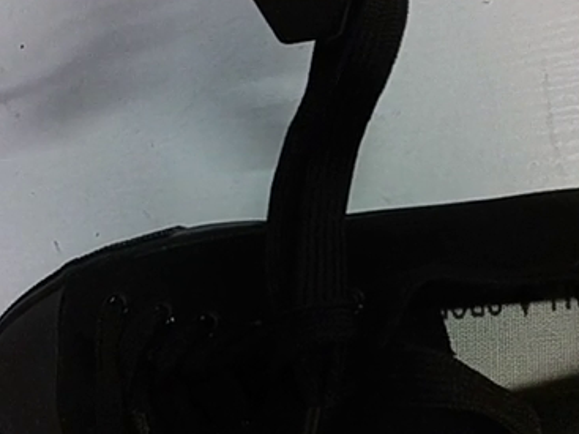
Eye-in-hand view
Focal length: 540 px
### So how far away from us is the spot at pixel 458,145 in this picture? [m]
Approx. 0.173 m

### So how far away from us is the spot at pixel 248,207 in this picture? [m]
Approx. 0.195 m

### So how far away from us is the spot at pixel 223,250 in this picture? [m]
Approx. 0.159 m

### So how far away from us is the spot at pixel 310,262 in this picture? [m]
Approx. 0.113 m

### So how far away from us is the spot at pixel 575,212 in this picture? [m]
Approx. 0.122 m

